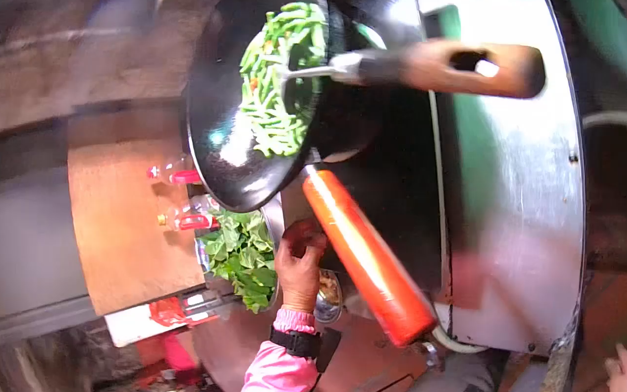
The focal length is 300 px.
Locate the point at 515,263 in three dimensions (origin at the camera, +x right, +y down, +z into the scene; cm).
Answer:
(27.9, 8.9, 34.3)

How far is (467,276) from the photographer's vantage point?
407 mm

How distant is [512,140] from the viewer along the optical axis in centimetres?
33.6

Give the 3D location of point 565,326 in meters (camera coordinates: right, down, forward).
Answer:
(0.350, 0.176, 0.282)

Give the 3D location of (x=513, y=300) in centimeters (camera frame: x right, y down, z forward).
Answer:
(28.6, 14.7, 34.7)

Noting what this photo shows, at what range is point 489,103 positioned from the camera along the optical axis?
35.8 centimetres

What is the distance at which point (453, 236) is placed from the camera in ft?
1.387

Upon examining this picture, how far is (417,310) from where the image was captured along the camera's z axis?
163 mm

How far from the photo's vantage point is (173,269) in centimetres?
93.9

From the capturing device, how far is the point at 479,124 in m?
0.372

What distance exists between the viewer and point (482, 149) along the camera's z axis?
0.374 m

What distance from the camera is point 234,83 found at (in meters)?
0.492
